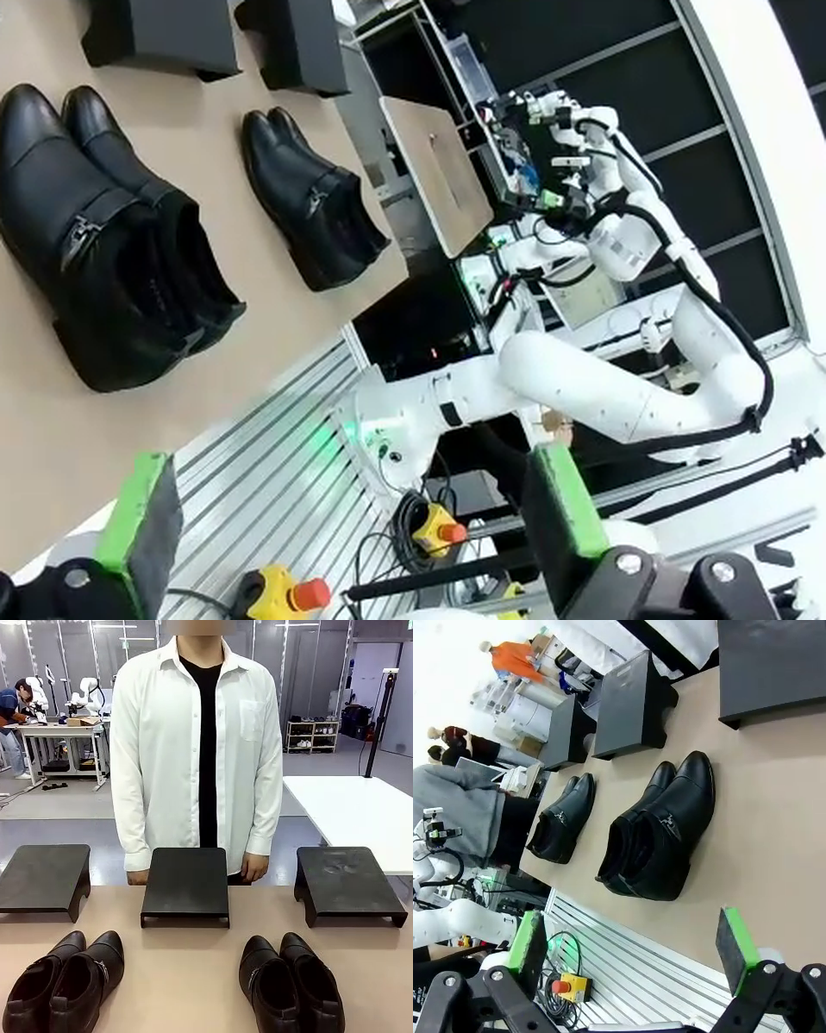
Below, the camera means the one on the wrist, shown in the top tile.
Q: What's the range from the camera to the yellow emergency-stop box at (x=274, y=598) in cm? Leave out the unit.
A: 67.7
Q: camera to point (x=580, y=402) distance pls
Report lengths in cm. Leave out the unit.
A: 98.4
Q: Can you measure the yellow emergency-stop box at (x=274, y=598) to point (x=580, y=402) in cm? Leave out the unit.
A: 55.7
